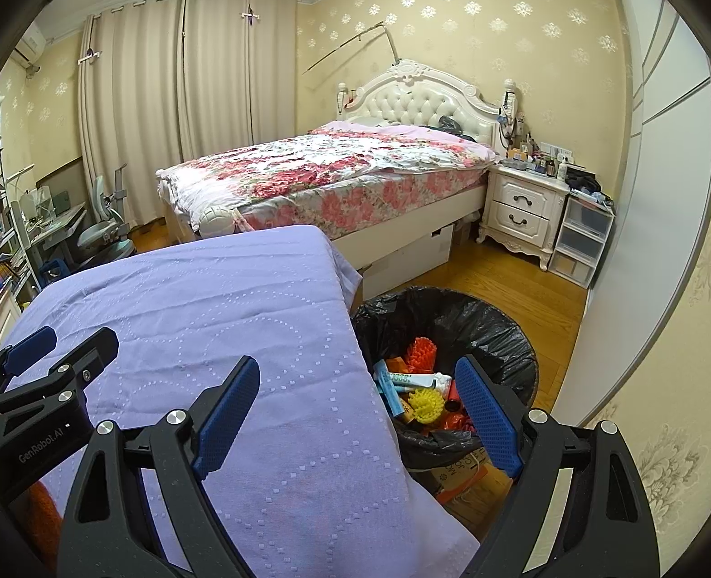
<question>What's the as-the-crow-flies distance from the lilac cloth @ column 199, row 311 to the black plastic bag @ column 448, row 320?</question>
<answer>370 mm</answer>
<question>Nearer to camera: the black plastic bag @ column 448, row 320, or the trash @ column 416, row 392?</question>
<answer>the trash</answer>
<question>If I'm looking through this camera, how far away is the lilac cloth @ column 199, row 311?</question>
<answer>299 mm</answer>
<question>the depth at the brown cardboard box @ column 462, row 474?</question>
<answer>429 mm</answer>
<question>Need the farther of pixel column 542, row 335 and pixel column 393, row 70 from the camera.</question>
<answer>pixel column 393, row 70</answer>
